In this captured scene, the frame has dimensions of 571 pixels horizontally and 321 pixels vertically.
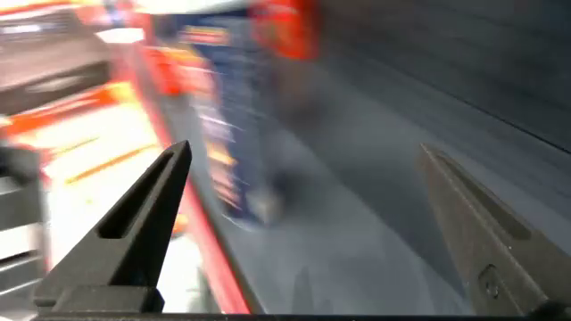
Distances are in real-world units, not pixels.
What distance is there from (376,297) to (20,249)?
44.2 cm

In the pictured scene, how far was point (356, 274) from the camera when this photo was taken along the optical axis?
239 millimetres

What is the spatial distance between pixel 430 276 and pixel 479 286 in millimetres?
168

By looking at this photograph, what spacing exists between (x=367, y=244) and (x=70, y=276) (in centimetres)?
23.4

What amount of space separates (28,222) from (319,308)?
0.431 meters

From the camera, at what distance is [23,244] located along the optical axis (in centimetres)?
38.4

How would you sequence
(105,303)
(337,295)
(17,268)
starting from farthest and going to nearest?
(17,268) > (337,295) > (105,303)

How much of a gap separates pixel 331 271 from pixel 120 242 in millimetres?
201

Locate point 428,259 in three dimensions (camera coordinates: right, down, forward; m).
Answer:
(0.119, 0.081, 0.242)

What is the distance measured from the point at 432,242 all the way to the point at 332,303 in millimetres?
104

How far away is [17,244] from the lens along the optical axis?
0.382 m

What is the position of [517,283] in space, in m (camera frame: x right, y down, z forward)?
(0.056, 0.030, 0.071)

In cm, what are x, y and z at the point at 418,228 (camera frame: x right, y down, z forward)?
(12.1, 6.1, 26.5)

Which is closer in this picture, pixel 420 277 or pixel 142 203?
pixel 142 203

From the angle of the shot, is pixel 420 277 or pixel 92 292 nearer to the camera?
pixel 92 292

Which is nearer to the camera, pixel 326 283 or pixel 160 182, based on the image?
pixel 160 182

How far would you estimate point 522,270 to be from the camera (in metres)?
0.070

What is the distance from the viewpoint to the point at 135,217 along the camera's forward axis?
86 millimetres

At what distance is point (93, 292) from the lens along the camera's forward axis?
61mm

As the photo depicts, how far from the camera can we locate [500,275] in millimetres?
76

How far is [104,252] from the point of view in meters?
0.071

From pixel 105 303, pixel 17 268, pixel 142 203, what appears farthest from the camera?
pixel 17 268

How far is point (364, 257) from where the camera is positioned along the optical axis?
0.820 feet
